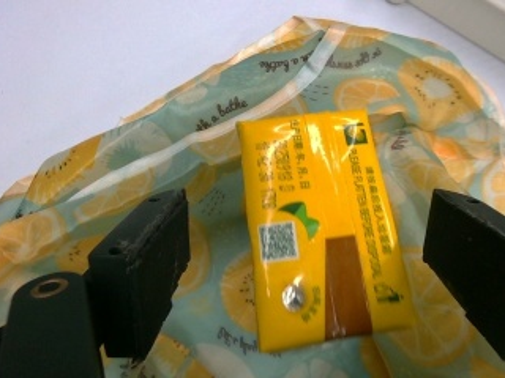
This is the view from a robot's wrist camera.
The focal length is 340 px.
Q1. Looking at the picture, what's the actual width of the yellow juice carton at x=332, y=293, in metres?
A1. 0.038 m

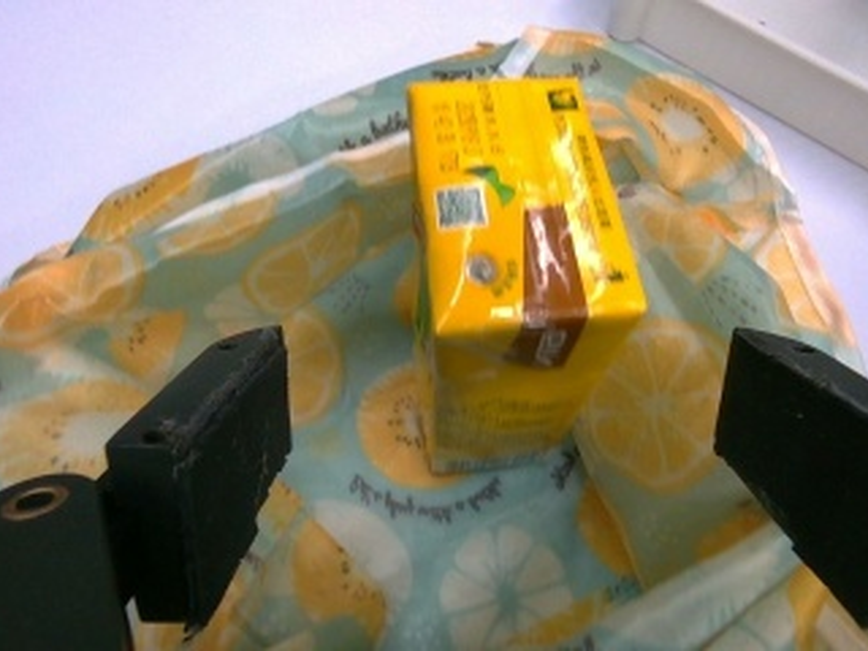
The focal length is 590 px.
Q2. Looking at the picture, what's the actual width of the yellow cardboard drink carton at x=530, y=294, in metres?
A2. 0.040 m

